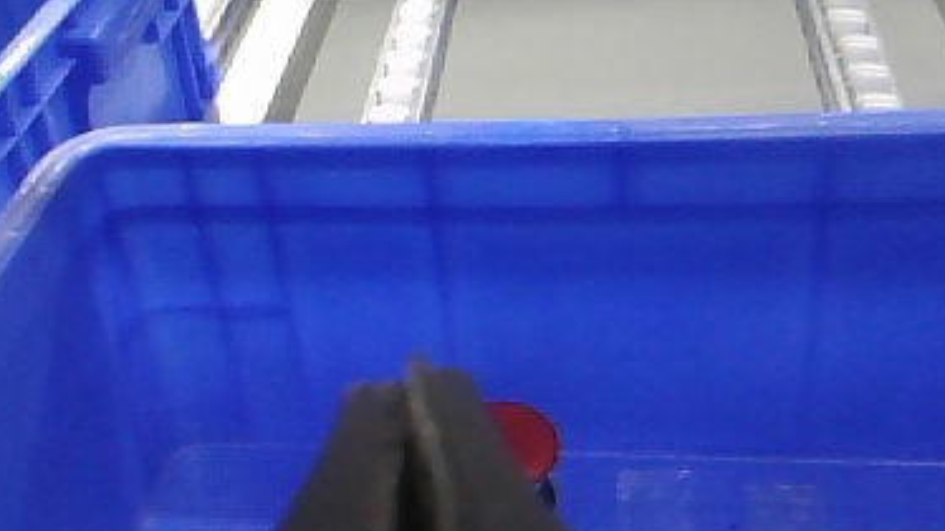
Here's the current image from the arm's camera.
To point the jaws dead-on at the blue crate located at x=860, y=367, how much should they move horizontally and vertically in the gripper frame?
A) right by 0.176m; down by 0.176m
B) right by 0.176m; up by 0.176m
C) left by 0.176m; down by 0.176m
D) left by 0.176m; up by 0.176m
A
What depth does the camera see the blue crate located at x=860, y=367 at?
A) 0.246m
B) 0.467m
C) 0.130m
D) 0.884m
B
